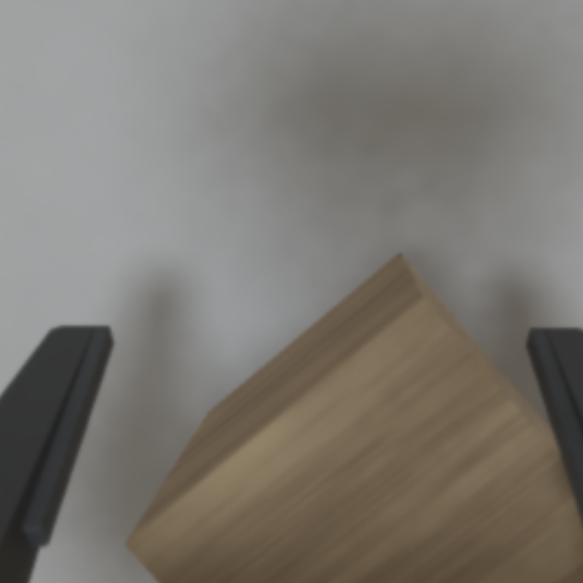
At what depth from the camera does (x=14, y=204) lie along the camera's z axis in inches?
6.33

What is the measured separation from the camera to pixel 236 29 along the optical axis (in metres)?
0.149

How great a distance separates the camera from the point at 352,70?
0.486ft

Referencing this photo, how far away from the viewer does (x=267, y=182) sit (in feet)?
0.506

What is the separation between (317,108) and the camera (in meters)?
0.150

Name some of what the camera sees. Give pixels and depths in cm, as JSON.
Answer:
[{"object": "cube", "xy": [383, 544], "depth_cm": 10.4}]

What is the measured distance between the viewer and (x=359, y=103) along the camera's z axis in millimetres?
149

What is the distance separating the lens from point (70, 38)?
153 millimetres
